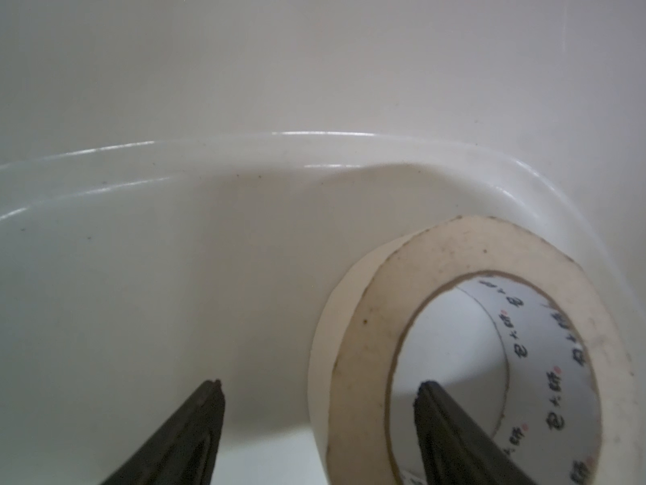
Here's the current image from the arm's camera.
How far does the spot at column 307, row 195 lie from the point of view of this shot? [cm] Roughly 11.8 cm.
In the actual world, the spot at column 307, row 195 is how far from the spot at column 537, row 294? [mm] Roughly 94 mm.
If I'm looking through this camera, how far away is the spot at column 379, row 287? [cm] Roughly 8.3 cm.
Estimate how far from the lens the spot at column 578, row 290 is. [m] Roughly 0.100 m.
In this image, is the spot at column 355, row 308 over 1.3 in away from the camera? Yes.
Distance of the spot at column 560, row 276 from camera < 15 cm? Yes.
